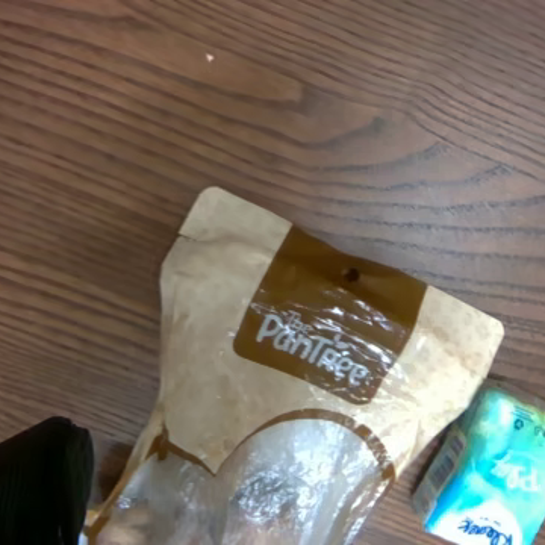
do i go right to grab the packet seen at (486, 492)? yes
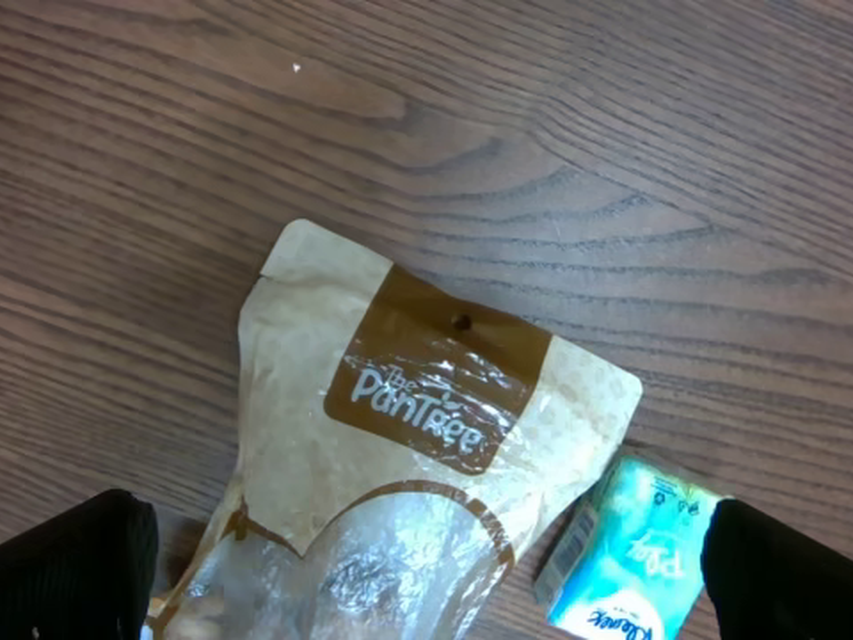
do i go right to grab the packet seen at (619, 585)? yes
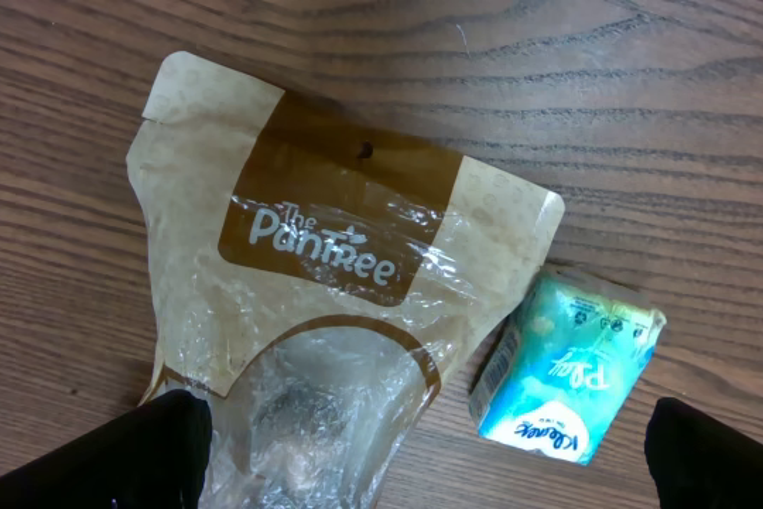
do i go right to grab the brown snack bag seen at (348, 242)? no
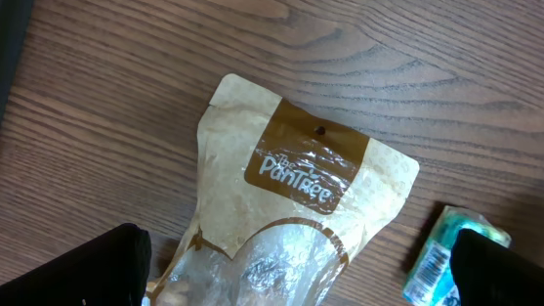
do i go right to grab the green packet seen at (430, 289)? yes
